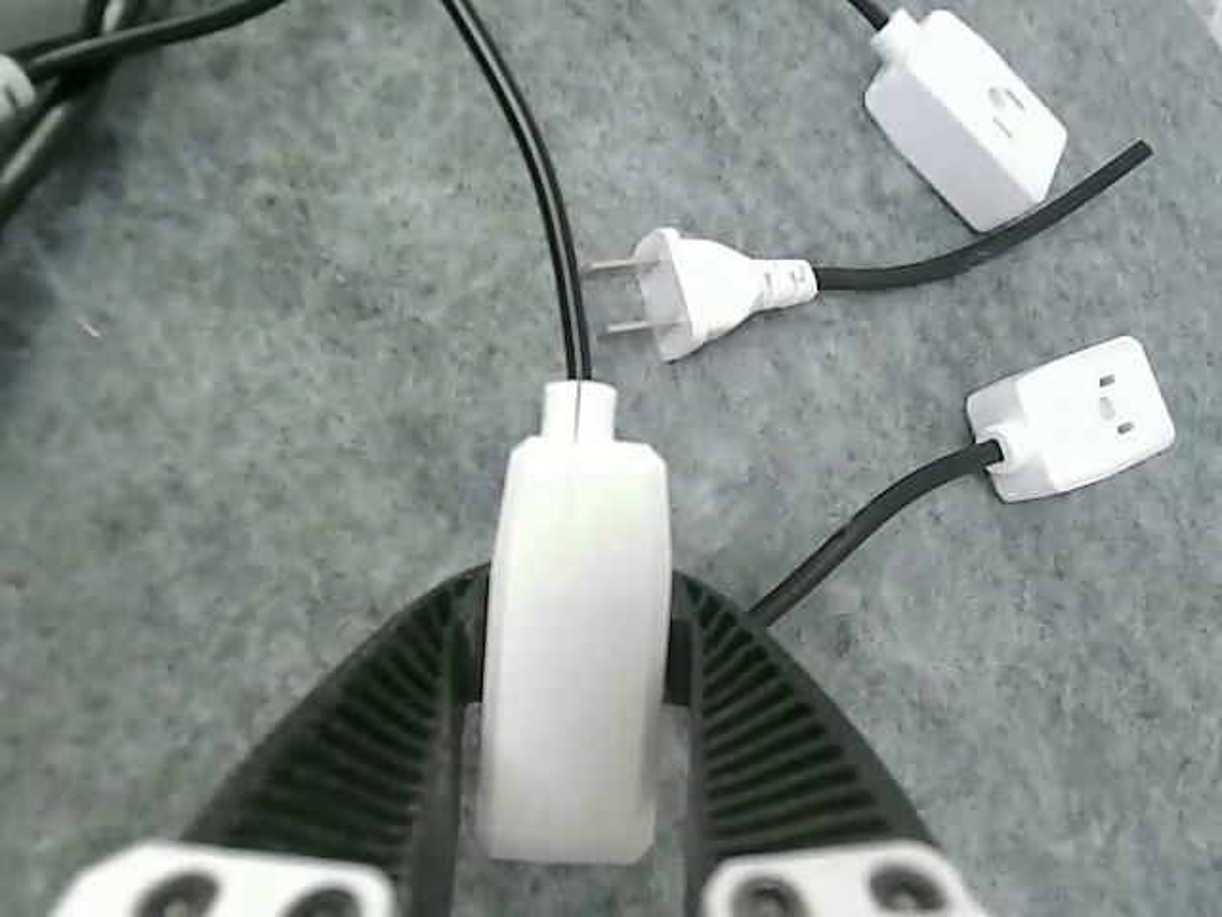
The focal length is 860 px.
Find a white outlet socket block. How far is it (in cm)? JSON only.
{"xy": [575, 669], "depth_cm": 11.3}
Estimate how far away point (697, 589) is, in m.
0.125
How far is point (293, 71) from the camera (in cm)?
15.0
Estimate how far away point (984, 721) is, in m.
0.189
